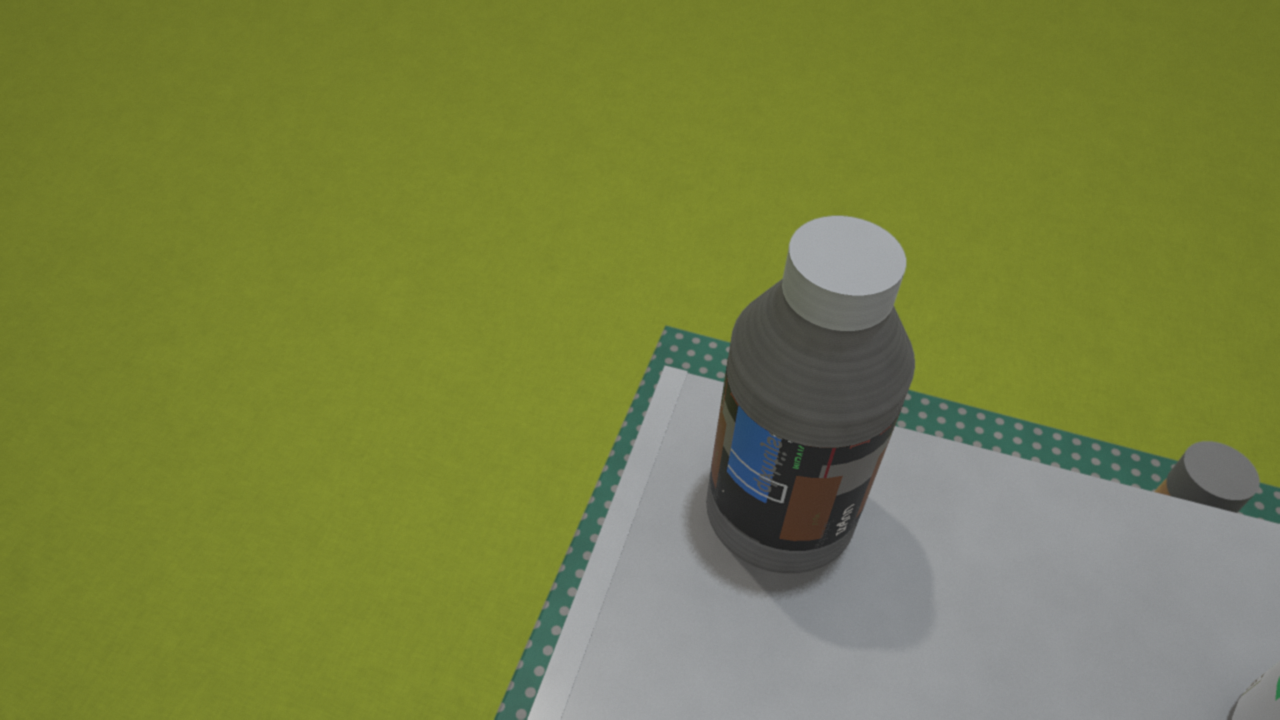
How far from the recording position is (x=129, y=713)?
1.225 m

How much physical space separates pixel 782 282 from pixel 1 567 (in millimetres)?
1463

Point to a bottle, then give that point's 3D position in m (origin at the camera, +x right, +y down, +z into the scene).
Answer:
(810, 398), at (0.045, 0.010, 0.259)

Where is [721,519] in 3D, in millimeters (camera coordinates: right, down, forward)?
(27, 53, 323)

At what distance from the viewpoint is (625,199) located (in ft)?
6.293

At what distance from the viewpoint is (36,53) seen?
2183 mm

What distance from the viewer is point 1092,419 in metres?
1.591

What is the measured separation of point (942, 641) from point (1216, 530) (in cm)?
11.4

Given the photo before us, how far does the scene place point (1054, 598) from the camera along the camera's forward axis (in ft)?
1.052

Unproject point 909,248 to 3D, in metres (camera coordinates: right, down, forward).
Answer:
(0.513, -0.212, 1.851)

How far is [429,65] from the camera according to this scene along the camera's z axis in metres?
2.205

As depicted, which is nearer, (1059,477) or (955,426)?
(1059,477)

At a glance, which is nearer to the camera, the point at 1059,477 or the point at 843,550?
the point at 843,550

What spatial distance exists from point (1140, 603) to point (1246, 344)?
5.465ft

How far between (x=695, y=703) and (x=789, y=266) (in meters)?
0.136

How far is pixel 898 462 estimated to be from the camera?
1.164 ft

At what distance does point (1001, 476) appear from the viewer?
0.352m

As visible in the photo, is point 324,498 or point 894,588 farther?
point 324,498
